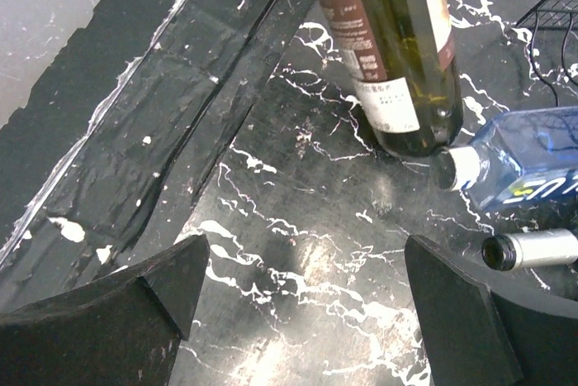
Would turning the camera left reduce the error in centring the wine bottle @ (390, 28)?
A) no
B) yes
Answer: A
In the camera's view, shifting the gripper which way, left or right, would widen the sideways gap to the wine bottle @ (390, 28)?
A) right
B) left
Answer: B
